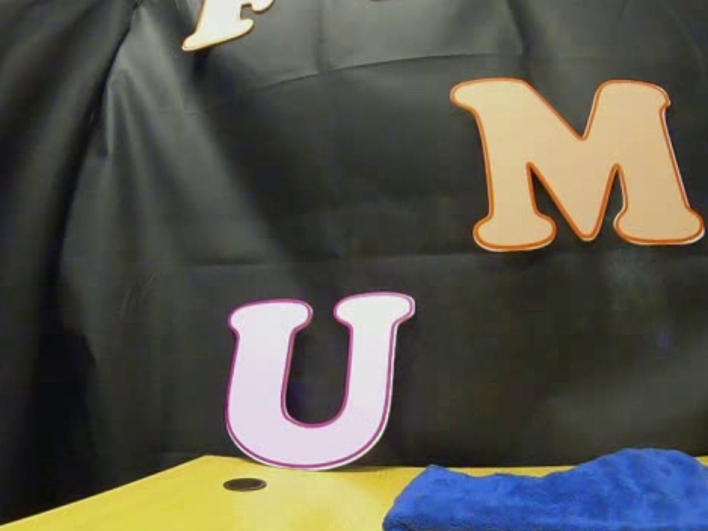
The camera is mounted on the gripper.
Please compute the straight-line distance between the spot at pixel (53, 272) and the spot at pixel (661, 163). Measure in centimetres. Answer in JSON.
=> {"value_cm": 131.7}
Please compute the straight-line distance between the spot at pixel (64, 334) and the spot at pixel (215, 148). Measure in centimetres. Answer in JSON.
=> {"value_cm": 60.7}
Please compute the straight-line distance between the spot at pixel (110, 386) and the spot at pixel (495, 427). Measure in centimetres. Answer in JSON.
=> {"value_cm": 80.9}
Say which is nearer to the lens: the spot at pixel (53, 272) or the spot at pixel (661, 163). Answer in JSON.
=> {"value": "spot at pixel (661, 163)"}
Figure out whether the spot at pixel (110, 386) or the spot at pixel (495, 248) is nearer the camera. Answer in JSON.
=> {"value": "spot at pixel (495, 248)"}
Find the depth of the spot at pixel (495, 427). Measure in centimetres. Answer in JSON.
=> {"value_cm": 75.9}
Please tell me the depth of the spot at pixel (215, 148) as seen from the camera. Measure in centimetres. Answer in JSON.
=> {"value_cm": 108.0}
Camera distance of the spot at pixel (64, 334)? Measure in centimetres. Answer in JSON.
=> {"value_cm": 97.4}
